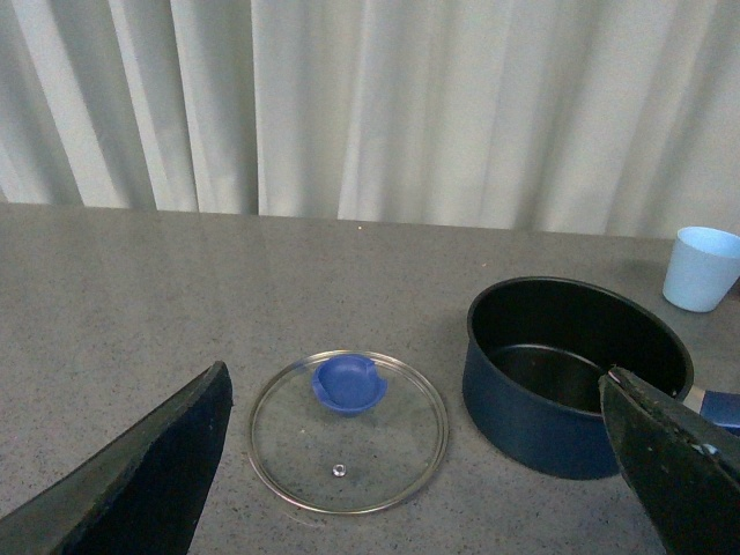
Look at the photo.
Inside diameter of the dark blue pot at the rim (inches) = 6.1 in
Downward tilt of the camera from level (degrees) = 31°
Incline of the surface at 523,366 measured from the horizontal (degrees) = 3°
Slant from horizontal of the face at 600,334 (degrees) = 90°
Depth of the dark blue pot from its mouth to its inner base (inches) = 3.2 in
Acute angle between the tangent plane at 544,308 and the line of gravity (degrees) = 1°
